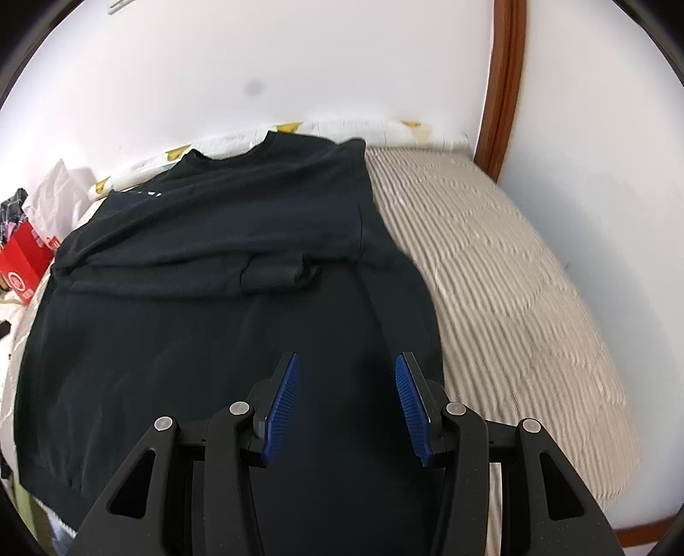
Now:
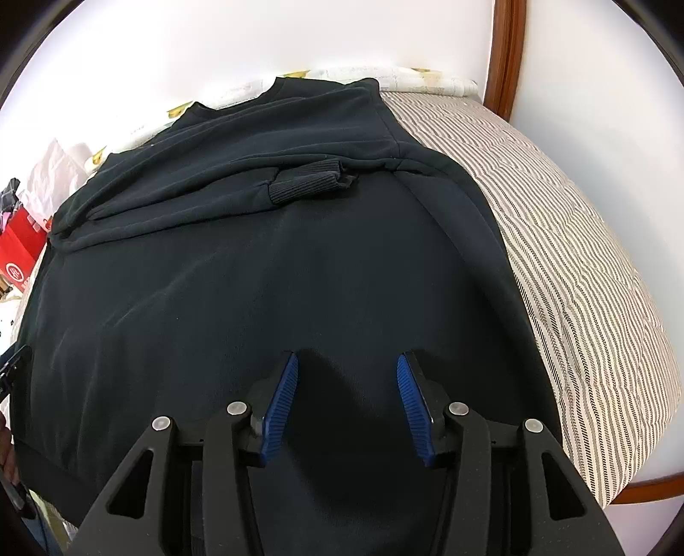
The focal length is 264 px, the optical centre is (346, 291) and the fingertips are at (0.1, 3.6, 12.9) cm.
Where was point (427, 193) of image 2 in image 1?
[379, 295]
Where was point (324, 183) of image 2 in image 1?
[286, 281]
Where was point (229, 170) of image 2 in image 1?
[208, 252]
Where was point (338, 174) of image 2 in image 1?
[300, 271]
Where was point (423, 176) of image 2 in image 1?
[379, 273]
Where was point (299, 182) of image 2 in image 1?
[266, 276]
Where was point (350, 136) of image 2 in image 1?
[321, 220]
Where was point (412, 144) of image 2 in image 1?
[376, 236]
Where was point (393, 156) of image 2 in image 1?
[355, 249]
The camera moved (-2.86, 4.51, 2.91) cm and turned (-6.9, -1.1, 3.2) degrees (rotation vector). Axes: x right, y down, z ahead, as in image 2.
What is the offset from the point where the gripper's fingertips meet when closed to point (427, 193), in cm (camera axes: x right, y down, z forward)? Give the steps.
In image 1: (379, 295)
Lens distortion: too large to triangulate
Estimated depth: about 16.8 cm
Right of the camera: about 5.7 cm
Down from the camera: about -6.8 cm
Offset = (right, down, depth) - fingertips = (5.7, -6.8, 16.8) - (0.1, 3.6, 12.9) = (5.6, -10.4, 3.9) cm
Is that point where the fingertips would close? no
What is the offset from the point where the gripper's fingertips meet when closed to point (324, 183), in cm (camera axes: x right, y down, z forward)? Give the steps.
In image 1: (286, 281)
Lens distortion: too large to triangulate
Estimated depth: about 17.5 cm
Right of the camera: about -1.5 cm
Down from the camera: about -7.6 cm
Offset = (right, down, depth) - fingertips = (-1.5, -7.6, 17.5) - (0.1, 3.6, 12.9) = (-1.6, -11.2, 4.6) cm
Is that point where the fingertips would close? no
